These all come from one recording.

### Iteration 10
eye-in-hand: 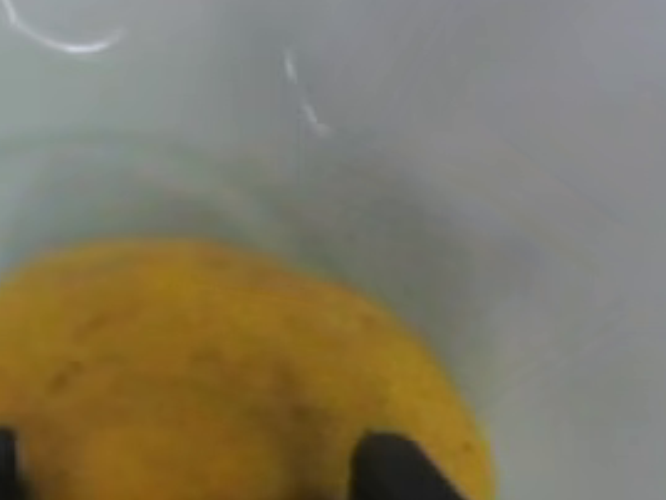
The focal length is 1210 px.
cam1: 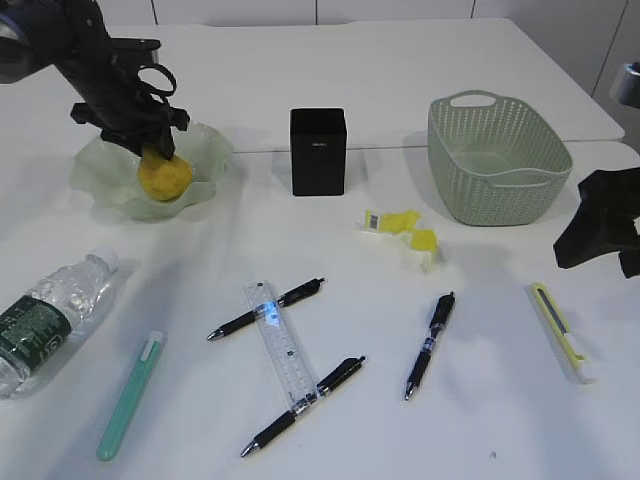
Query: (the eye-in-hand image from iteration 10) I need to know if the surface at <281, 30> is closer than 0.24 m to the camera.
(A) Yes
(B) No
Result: (A)
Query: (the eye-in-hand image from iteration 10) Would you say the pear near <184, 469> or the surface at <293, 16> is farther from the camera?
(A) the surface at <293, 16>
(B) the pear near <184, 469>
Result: (A)

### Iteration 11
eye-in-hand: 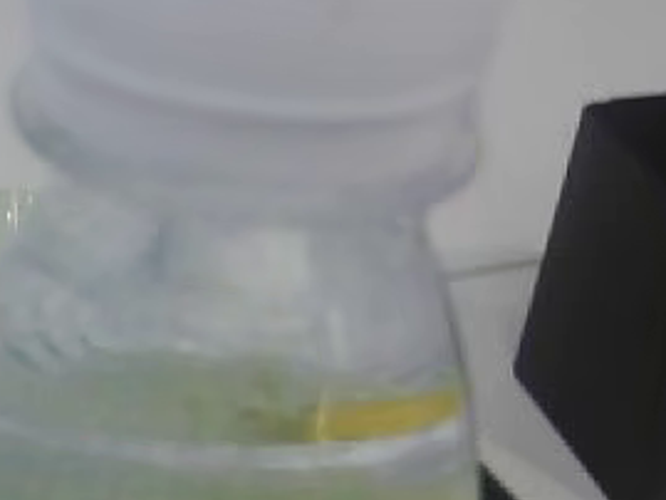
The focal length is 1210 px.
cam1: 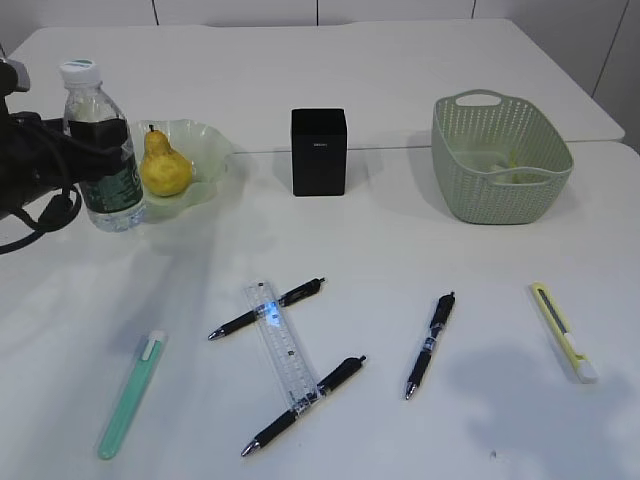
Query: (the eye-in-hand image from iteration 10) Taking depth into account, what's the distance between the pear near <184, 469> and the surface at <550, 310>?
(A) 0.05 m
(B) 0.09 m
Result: (B)
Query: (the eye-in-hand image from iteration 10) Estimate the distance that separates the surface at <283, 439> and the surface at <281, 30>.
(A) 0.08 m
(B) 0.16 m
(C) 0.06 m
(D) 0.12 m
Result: (A)
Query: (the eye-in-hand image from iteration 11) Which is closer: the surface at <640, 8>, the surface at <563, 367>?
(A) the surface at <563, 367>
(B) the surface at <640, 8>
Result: (A)
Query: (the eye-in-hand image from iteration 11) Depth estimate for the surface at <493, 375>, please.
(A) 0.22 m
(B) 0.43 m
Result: (B)
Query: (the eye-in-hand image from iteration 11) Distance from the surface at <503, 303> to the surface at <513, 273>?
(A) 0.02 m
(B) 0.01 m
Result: (A)
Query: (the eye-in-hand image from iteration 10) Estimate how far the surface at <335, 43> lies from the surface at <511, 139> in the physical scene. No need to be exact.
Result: 0.03 m
